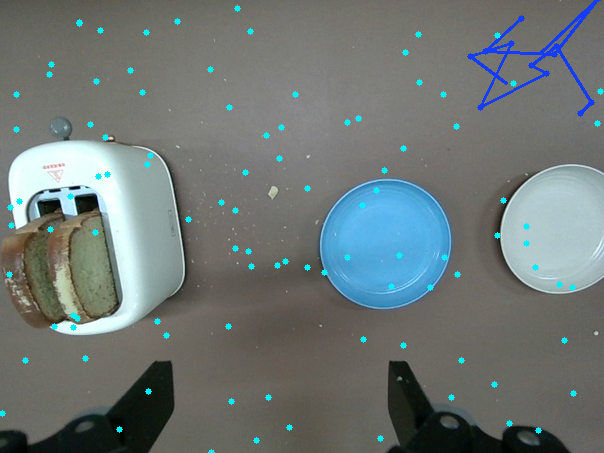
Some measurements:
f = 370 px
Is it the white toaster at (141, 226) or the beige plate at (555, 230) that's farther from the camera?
The beige plate

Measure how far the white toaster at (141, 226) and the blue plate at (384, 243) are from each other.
Approx. 34.7 centimeters

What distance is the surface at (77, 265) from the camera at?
Approx. 35.0 centimeters

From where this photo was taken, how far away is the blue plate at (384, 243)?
Approx. 56.8 centimeters

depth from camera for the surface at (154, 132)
Approx. 54.5 centimeters

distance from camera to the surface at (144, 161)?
Approx. 47.7 centimeters

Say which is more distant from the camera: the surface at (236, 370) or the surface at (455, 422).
The surface at (236, 370)

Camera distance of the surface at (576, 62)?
Approx. 54.0 centimeters

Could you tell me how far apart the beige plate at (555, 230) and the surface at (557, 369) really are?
Approx. 23.7 centimeters

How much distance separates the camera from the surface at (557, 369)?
Approx. 60.5 centimeters

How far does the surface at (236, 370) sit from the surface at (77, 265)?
Approx. 33.3 centimeters

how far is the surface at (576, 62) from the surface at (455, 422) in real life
Approx. 64.3 centimeters

